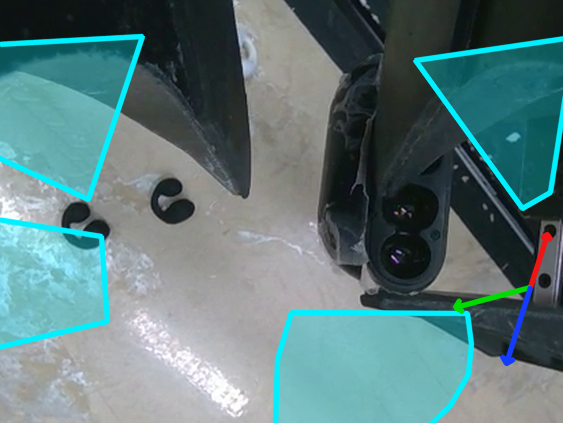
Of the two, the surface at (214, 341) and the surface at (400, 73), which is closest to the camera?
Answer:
surface at (400, 73)
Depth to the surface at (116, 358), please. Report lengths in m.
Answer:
0.321
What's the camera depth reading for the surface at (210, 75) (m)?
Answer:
0.088
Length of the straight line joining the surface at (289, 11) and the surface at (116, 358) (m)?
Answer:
0.238
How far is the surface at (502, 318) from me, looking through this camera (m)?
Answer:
0.158
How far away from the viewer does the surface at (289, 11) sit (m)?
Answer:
0.344
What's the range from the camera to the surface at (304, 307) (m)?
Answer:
0.359
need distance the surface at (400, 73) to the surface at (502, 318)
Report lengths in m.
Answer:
0.092
